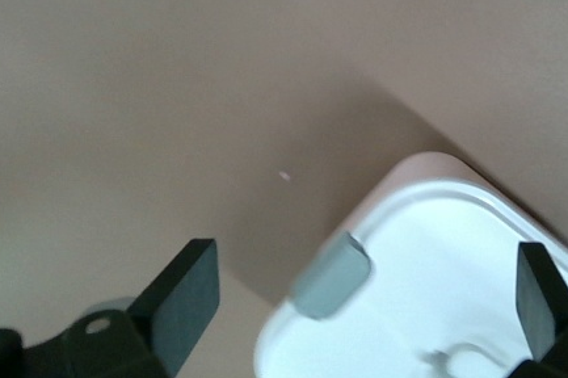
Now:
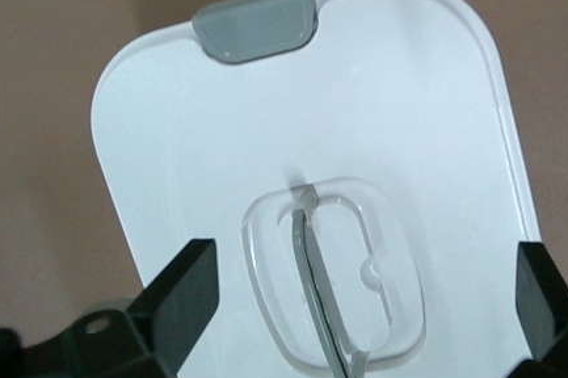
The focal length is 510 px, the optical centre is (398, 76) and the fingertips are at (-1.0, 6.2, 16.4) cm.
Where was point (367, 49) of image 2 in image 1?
[415, 251]
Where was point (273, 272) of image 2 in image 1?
out of view
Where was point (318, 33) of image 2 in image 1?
[378, 264]
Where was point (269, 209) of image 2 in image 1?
out of view
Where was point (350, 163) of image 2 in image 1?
[450, 321]
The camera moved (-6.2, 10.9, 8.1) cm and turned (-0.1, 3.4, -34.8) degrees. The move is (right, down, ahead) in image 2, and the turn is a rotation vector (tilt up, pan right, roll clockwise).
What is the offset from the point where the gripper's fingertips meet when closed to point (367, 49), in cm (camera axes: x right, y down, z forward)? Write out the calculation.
Same point in image 1: (415, 251)
Lens distortion: small
Without the rotation = (415, 251) rotated by (0.1, -3.4, 34.8) degrees = (283, 220)
Disparity in y = 220 - 49 = 171 px
Pixels from centre = 220 - 76 = 144 px
Depth = (focal length · move down - pixels from centre · move ahead) / disparity = (510 · 10.9 - 144 · 8.1) / 171 = (5559 - 1166.4) / 171 = 4392.6 / 171 = 25.7 cm
Right of the camera = (x - centre x) · depth / focal length = (367 - 398) · 25.7 / 510 = -1.6 cm
Down from the camera = (y - centre y) · depth / focal length = (49 - 76) · 25.7 / 510 = -1.4 cm
Offset = (right, down, depth) - fingertips = (-1.6, -1.4, 25.7) - (-1.0, 6.2, 16.4) = (-0.6, -7.6, 9.3) cm
Between the fingers? no
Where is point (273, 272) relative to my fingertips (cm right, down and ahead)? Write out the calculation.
Same point in image 1: out of view, so can't triangulate
Estimated depth ≈ 29.3 cm
Right of the camera = (x - centre x) · depth / focal length = (273 - 398) · 29.3 / 510 = -7.2 cm
Down from the camera = (y - centre y) · depth / focal length = (272 - 76) · 29.3 / 510 = 11.3 cm
Offset = (right, down, depth) - fingertips = (-7.2, 11.3, 29.3) - (-1.0, 6.2, 16.4) = (-6.2, 5.1, 12.9) cm
Between the fingers? no
